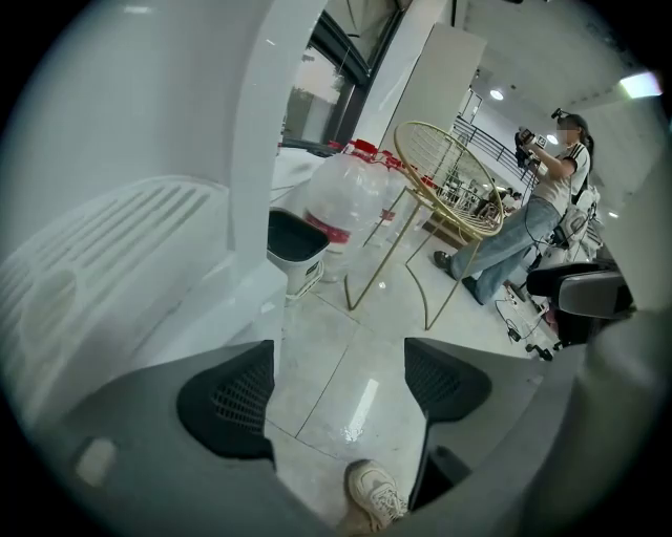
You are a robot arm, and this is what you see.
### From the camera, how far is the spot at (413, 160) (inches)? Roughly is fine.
39

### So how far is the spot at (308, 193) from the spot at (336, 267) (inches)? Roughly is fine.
12

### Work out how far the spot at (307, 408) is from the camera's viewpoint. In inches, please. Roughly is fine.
12

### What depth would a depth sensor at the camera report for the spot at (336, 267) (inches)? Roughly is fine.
24

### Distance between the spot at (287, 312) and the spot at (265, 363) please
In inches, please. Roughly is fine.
18

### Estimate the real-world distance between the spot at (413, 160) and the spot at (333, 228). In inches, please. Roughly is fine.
39

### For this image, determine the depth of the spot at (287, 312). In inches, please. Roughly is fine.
20

